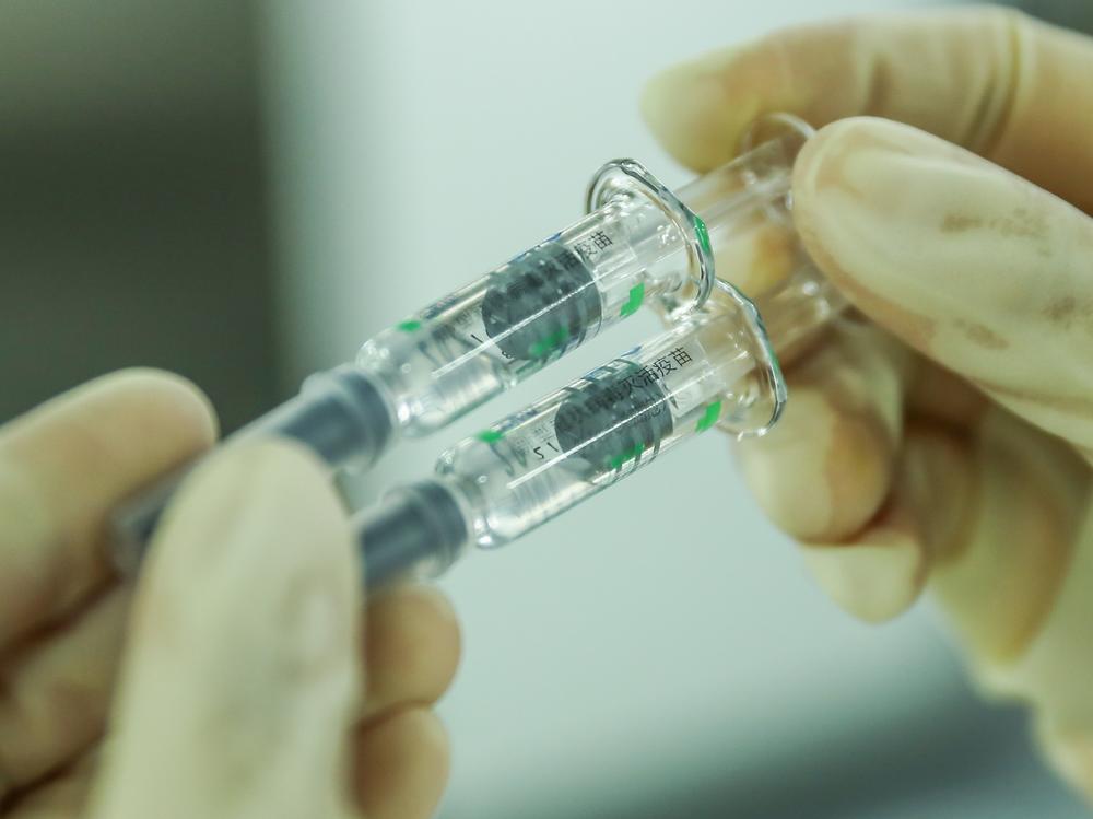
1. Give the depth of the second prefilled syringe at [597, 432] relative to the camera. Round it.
Looks like 16 cm.
